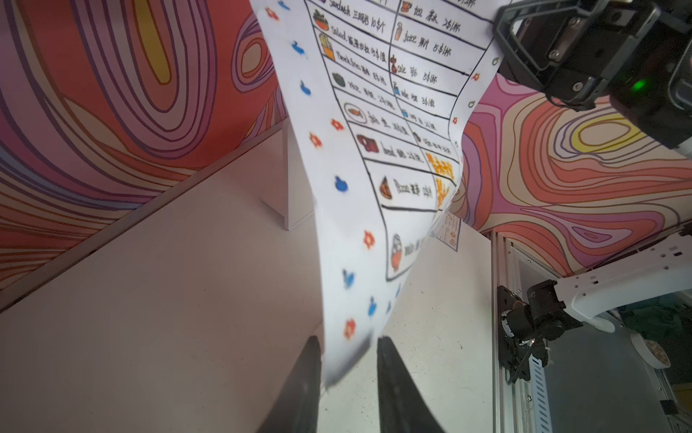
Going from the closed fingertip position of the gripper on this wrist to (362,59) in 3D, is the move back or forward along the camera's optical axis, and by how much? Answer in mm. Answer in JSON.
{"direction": "forward", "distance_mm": 58}

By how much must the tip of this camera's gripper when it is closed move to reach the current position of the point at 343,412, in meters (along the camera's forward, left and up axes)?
(0.267, 0.006, -0.229)

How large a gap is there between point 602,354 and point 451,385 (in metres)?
0.534

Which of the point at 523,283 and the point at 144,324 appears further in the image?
the point at 523,283

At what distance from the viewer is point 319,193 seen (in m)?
0.081

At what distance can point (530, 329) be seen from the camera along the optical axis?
0.517 metres

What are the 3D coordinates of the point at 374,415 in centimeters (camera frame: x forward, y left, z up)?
(37.5, -4.2, -29.4)

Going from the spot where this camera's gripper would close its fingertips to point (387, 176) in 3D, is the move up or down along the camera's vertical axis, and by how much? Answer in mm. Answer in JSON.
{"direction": "up", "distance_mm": 65}

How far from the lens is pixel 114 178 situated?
1.254ft

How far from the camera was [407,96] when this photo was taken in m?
0.185

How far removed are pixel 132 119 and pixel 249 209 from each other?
22.3 cm

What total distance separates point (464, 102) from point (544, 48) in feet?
0.277

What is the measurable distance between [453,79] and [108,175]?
488mm

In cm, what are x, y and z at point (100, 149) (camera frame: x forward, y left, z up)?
(34.5, 35.3, 8.5)

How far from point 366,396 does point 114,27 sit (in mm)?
581

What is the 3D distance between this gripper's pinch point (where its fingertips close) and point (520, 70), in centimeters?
25.5

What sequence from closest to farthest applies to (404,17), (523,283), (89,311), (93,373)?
(404,17), (93,373), (89,311), (523,283)

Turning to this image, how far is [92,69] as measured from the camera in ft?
0.960

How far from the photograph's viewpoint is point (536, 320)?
1.630ft

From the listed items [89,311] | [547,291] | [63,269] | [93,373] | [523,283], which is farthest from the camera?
[523,283]

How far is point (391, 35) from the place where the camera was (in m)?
0.173

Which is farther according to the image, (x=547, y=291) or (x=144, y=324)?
(x=547, y=291)

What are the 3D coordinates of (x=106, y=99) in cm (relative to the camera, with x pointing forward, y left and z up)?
(32.2, 32.1, 14.2)

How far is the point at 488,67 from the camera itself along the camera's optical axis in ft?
0.661

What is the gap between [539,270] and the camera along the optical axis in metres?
0.763

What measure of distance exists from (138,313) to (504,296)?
755mm
